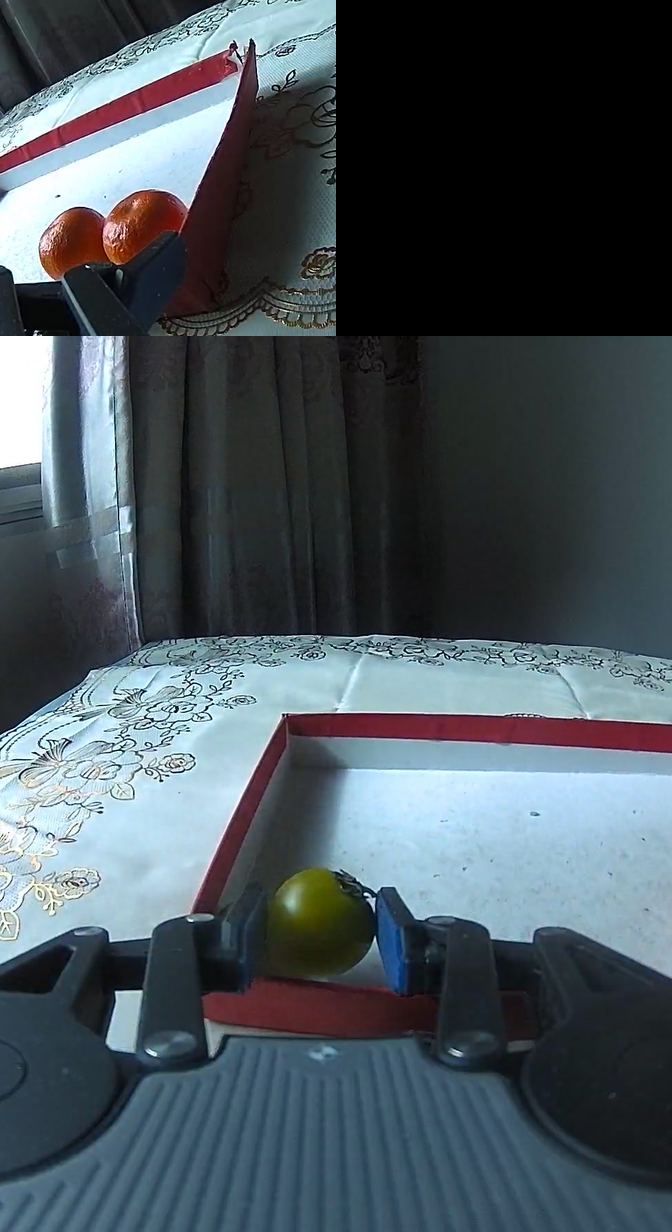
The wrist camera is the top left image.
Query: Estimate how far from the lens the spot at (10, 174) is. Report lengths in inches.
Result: 17.6 in
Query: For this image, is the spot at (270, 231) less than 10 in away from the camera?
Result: yep
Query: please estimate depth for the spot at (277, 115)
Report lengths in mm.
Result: 291 mm
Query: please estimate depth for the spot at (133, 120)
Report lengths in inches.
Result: 14.6 in
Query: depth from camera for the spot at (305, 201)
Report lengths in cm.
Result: 21.2 cm
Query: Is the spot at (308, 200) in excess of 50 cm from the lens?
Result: nope
